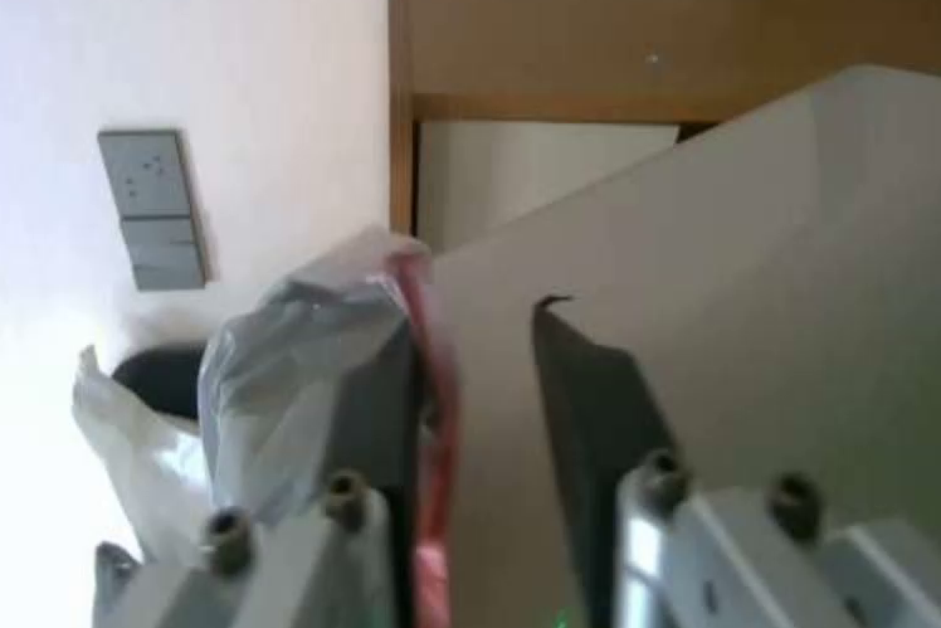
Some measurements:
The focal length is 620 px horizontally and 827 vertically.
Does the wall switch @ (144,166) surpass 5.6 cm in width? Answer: Yes.
